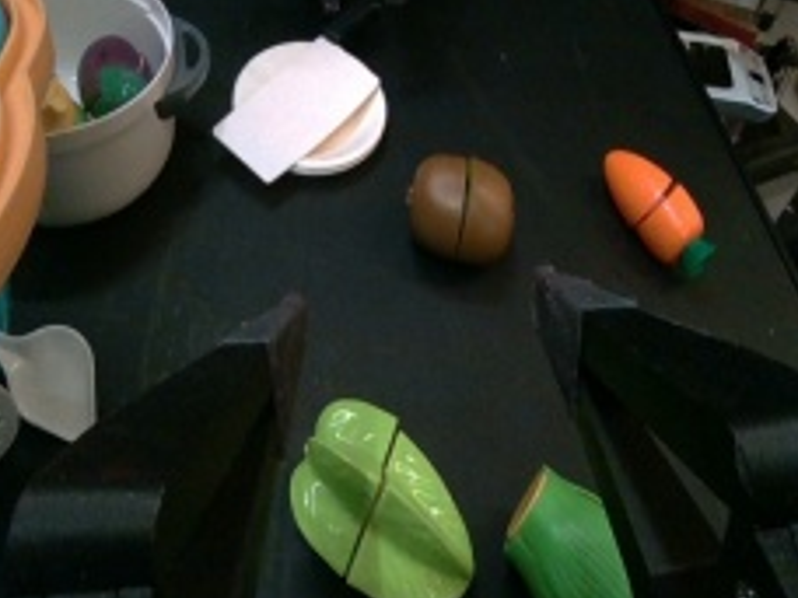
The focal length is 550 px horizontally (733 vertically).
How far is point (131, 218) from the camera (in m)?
0.33
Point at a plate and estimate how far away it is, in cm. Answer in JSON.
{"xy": [267, 71], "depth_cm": 40.6}
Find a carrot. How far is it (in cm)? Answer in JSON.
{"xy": [649, 201], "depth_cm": 36.8}
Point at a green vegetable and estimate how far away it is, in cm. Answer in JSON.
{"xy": [383, 508], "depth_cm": 21.8}
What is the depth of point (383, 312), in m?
0.33
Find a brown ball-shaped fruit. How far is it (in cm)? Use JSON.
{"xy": [460, 208], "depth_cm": 32.3}
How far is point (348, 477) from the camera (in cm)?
22.0
